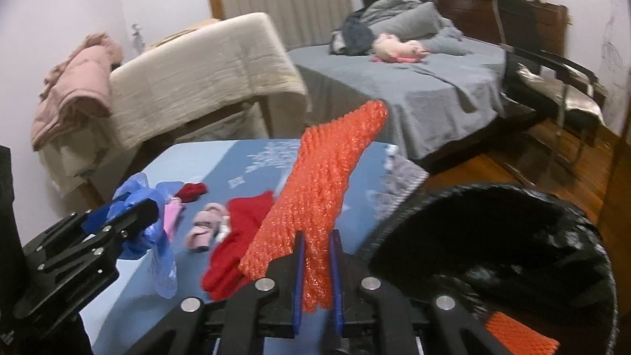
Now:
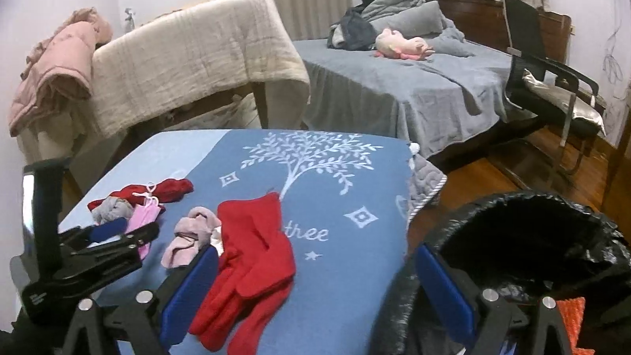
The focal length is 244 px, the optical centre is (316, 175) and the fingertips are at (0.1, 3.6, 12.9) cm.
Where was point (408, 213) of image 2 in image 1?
[387, 206]
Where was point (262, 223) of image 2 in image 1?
[259, 214]
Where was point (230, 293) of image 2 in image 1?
[233, 261]
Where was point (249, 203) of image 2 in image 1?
[250, 199]
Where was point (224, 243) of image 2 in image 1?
[231, 227]
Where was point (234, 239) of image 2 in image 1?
[238, 224]
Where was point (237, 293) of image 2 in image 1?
[239, 262]
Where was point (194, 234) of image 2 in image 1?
[208, 223]
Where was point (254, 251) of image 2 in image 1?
[252, 233]
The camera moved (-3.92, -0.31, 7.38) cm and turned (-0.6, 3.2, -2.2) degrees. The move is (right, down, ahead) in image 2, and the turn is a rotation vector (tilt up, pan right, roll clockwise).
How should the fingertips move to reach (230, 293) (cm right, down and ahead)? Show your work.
Same point in image 1: (233, 261)
Lens distortion: too large to triangulate
Depth ~ 15.6 cm
Right of the camera ~ -6.3 cm
Down from the camera ~ 8.6 cm
Offset = (right, down, depth) - fingertips = (-6.3, 8.6, 15.6) - (0.1, 3.6, 12.9) = (-6.4, 5.0, 2.7) cm
Between the fingers? no
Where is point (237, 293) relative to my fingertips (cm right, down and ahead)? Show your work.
Same point in image 1: (239, 262)
Lens distortion: too large to triangulate
Depth ~ 14.6 cm
Right of the camera ~ -5.3 cm
Down from the camera ~ 8.1 cm
Offset = (right, down, depth) - fingertips = (-5.3, 8.1, 14.6) - (0.1, 3.6, 12.9) = (-5.4, 4.5, 1.7) cm
Between the fingers? no
